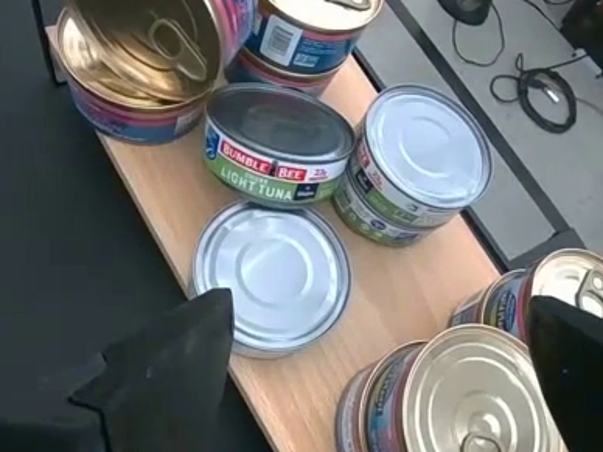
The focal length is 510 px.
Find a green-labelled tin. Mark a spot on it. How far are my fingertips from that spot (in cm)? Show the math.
Where the fingertips would meet: at (391, 310), depth ≈ 10.9 cm
Green-labelled tin: at (278, 139), depth ≈ 26.7 cm
Ahead = object depth - fingertip depth = 26.7 - 10.9 = 15.8 cm
Right of the fingertips ≈ -4.4 cm
Down from the fingertips ≈ -6.4 cm
Straight-line distance = √(ahead² + right² + down²) = √(15.8² + (-4.4)² + (-6.4)²) = 17.6 cm
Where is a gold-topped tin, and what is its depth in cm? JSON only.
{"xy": [126, 98], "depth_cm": 26.3}
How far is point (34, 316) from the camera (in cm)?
28.1
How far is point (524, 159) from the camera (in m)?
1.741
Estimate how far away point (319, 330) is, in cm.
25.9
